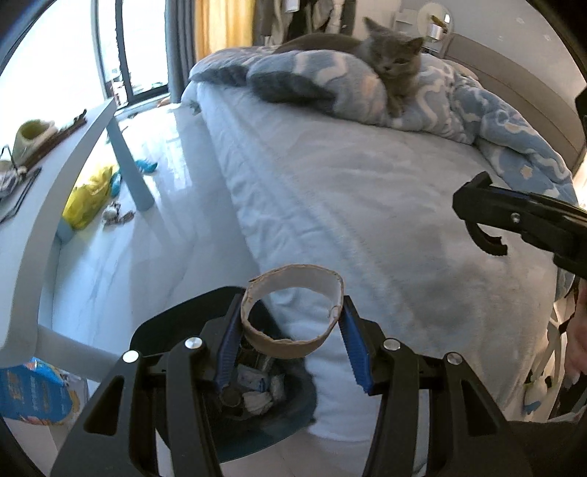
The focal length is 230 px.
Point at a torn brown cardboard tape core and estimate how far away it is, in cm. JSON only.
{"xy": [316, 279], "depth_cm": 12.4}
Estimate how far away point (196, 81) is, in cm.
65.2
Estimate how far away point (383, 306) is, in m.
0.15
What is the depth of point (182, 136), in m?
1.09
